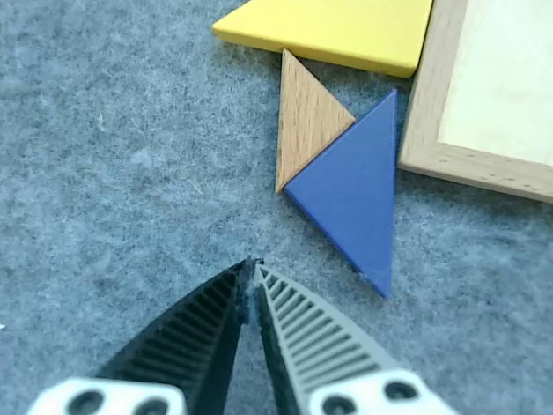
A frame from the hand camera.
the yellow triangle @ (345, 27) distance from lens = 12.8 cm
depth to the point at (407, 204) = 13.1 cm
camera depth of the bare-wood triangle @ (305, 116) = 12.7 cm
